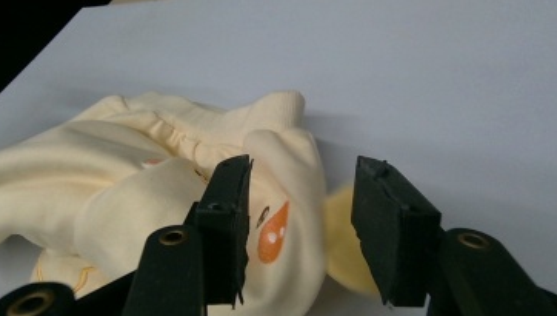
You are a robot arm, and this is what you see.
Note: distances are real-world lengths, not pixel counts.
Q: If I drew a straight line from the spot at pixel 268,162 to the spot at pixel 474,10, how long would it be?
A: Roughly 178 millimetres.
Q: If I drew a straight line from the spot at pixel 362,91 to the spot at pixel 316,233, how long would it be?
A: Roughly 129 millimetres.
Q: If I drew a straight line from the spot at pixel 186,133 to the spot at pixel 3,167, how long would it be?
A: Roughly 107 millimetres.
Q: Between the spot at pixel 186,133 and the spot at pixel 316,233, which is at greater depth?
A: That would be the spot at pixel 186,133.
